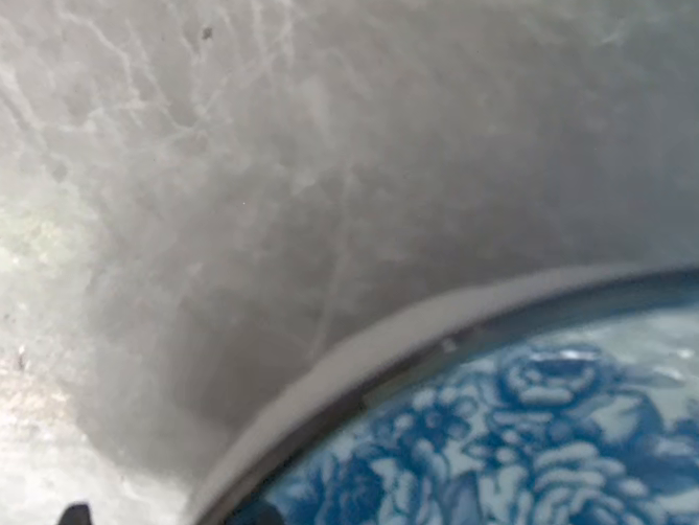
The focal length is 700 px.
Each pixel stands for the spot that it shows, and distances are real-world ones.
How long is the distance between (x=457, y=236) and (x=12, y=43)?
0.251 feet

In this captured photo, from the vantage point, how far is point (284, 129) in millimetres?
111

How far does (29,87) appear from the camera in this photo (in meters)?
0.10

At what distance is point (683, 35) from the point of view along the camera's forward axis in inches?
4.60

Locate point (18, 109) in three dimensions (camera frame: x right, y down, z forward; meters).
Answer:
(-0.053, -0.022, 0.102)

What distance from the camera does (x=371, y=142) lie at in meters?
0.11

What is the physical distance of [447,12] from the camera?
0.360 ft

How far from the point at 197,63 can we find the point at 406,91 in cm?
3.3

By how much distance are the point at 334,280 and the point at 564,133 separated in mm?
41

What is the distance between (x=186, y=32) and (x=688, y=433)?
0.09m

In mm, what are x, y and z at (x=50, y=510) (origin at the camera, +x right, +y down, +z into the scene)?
(-53, 41, 122)

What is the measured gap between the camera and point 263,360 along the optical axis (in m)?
0.12

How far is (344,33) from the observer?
0.354ft

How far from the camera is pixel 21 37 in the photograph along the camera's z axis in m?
0.10

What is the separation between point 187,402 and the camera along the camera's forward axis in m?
0.12

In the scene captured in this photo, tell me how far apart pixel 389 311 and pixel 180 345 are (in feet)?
0.11

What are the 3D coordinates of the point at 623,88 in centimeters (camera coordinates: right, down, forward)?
(4.0, -2.6, 11.8)
